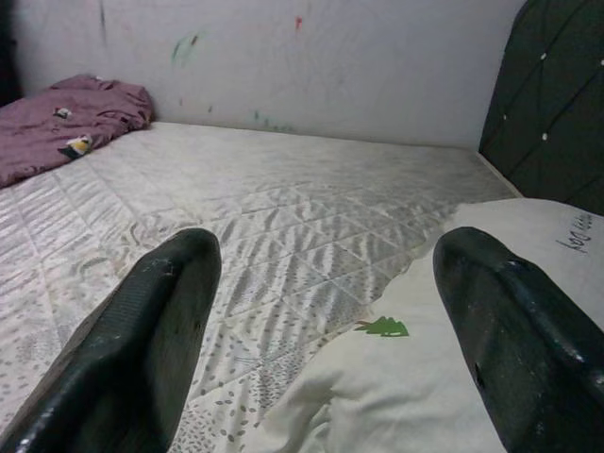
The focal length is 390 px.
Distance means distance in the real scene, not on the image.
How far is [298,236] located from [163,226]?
26.9 cm

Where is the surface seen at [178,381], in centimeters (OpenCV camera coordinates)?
(-2.4, 3.0, 7.5)

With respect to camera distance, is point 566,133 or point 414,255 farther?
point 566,133

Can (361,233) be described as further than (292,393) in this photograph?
Yes

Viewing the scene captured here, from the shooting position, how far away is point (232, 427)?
1.318 ft

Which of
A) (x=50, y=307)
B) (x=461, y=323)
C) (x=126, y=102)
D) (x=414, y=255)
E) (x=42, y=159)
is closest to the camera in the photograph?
(x=461, y=323)

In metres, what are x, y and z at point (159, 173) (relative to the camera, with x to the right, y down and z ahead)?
(-0.385, -0.141, 1.026)

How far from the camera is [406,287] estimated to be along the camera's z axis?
435mm

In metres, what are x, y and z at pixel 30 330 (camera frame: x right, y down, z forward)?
(-0.357, 0.136, 0.504)

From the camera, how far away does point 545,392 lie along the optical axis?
0.198ft

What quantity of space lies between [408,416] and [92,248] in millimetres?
607

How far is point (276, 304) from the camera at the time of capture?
0.581 metres

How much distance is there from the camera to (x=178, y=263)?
0.076 meters

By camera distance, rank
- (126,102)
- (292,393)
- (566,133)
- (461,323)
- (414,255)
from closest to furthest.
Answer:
(461,323)
(292,393)
(414,255)
(566,133)
(126,102)

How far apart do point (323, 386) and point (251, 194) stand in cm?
64.3

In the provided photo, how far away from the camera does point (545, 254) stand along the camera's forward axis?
1.407 feet

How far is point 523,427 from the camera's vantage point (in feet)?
0.219

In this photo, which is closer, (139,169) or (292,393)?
(292,393)

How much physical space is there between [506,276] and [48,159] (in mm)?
1208

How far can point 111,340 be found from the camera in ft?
0.191

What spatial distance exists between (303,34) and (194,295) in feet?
4.678

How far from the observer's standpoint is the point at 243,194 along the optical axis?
93.0 centimetres

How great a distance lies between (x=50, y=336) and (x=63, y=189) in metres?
0.519
